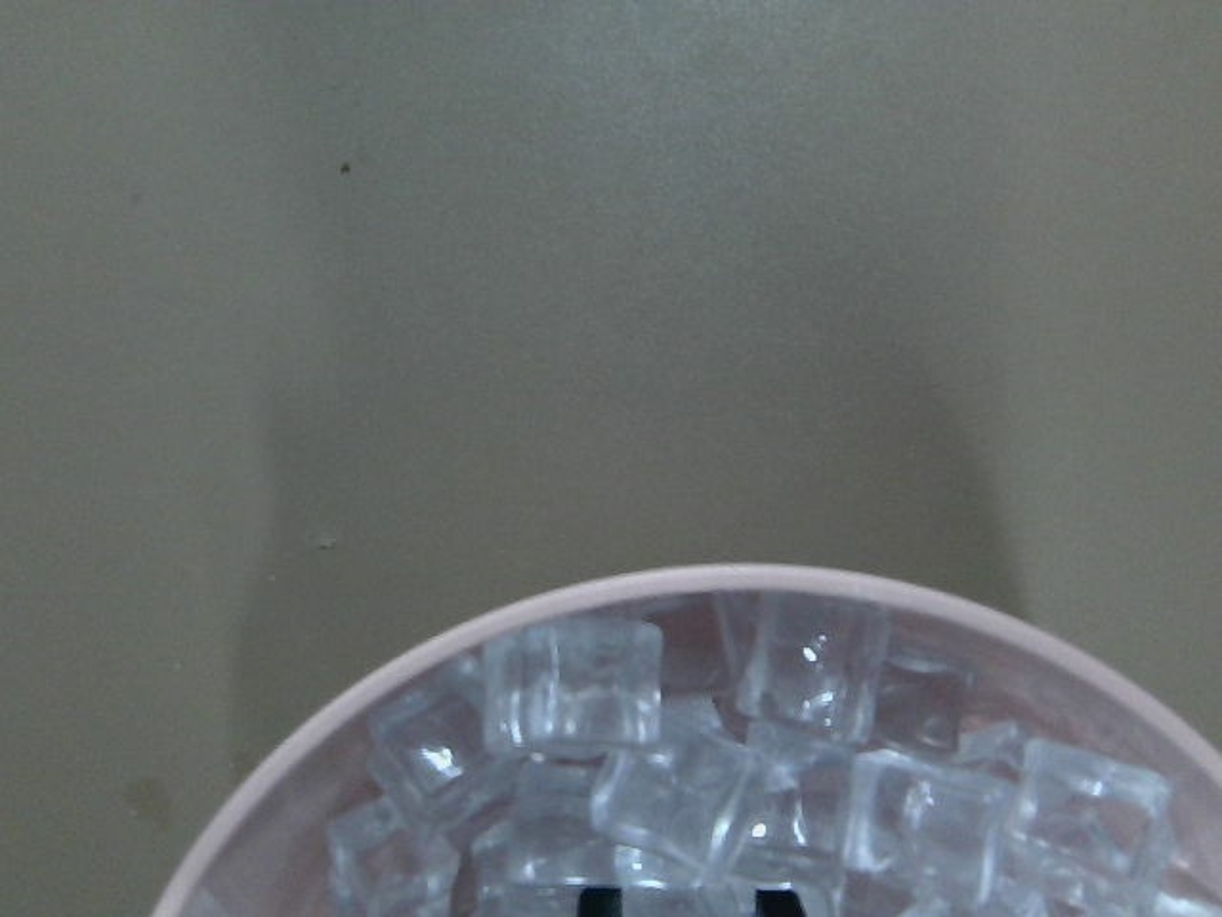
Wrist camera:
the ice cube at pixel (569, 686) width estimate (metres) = 0.029
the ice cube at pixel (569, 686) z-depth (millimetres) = 146
